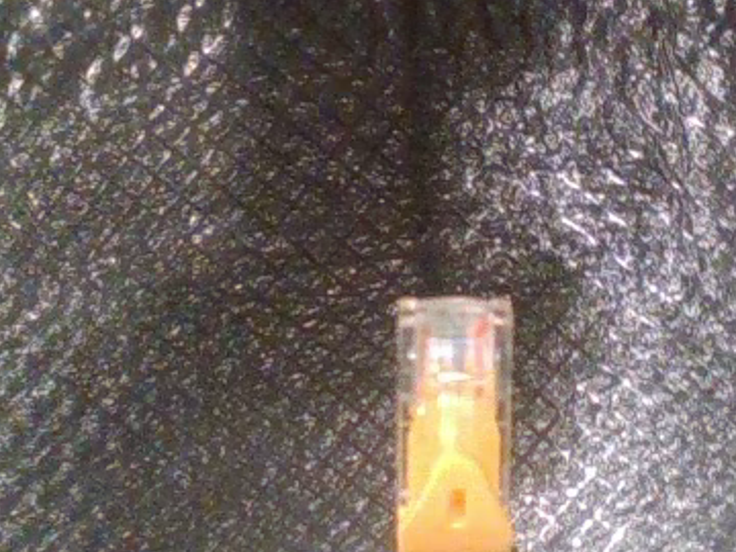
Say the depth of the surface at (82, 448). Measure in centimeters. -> ~37.1 centimeters
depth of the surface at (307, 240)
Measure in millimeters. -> ~366 millimeters
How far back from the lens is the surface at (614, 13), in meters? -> ~0.359 meters
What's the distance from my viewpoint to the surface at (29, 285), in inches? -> ~14.7 inches
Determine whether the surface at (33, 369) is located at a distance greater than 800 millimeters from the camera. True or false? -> False
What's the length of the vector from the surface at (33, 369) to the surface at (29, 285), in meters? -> ~0.024 meters
